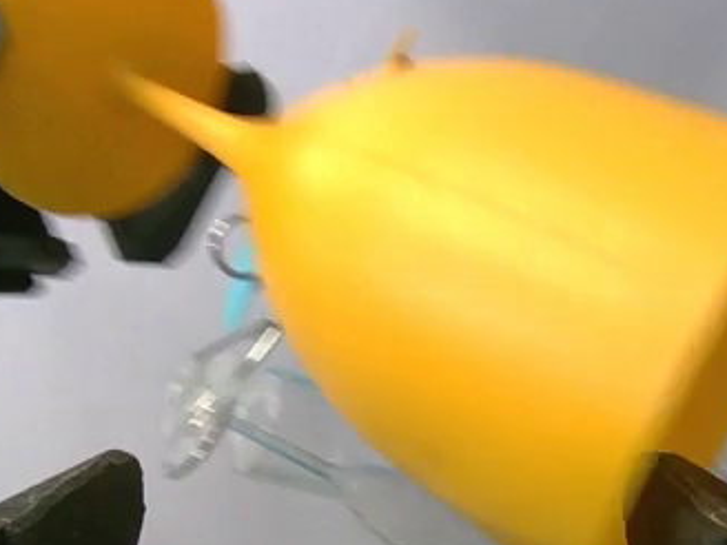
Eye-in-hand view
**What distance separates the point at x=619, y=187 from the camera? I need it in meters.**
Roughly 0.120 m

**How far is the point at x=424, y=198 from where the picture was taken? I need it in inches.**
Roughly 5.4 in

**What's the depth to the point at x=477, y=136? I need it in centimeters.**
Roughly 13.8 cm

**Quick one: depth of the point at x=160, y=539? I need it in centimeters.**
Roughly 71.4 cm

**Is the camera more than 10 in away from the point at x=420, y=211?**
No

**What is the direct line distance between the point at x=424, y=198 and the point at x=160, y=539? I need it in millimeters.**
Roughly 646 mm

